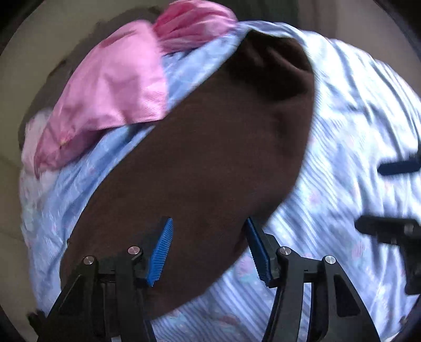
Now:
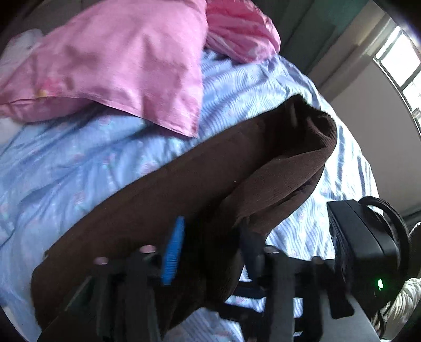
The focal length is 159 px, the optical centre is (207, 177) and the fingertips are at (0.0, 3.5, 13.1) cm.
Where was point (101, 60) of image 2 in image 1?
[85, 104]
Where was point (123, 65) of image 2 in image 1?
[99, 99]
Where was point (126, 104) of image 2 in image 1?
[111, 121]
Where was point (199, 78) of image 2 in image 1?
[158, 75]
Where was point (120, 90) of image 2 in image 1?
[103, 114]
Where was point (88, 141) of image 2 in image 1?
[95, 156]
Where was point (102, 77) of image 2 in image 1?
[88, 113]
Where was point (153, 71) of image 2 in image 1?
[120, 91]
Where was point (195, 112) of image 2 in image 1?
[162, 100]
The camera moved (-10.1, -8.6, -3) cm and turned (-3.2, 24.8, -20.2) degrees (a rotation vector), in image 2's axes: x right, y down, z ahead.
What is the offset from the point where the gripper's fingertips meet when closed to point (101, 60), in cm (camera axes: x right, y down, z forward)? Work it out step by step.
Match in image 1: (85, 104)
Lens distortion: too large to triangulate
Depth: about 13.0 cm
Right of the camera: about -13.9 cm
Down from the camera: about -15.3 cm
From the fingertips = (right, down, depth) - fingertips = (-13.9, -15.3, 13.0) - (0.0, 3.5, 13.1) = (-13.9, -18.8, -0.1) cm
Is that point where the fingertips would close? no
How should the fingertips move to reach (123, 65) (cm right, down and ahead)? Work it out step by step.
Match in image 1: (99, 99)
Lens distortion: too large to triangulate
Depth: about 14.9 cm
Right of the camera: about -11.2 cm
Down from the camera: about -14.7 cm
From the fingertips = (right, down, depth) - fingertips = (-11.2, -14.7, 14.9) - (0.0, 3.5, 13.1) = (-11.2, -18.2, 1.8) cm
Is that point where the fingertips would close? no
